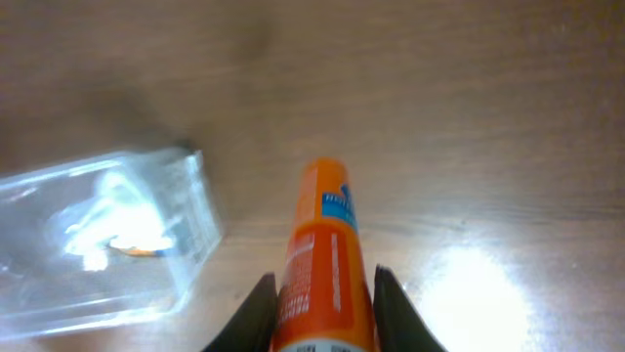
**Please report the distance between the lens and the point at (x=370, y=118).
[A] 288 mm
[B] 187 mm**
A

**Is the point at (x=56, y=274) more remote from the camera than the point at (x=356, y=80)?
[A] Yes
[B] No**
A

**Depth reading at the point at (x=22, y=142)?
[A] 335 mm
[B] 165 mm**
A

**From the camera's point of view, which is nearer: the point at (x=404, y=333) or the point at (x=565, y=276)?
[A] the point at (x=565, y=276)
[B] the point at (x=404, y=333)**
B

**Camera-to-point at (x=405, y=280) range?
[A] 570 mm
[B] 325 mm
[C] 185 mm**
B

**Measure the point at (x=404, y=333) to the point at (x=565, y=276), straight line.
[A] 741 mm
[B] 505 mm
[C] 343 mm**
C

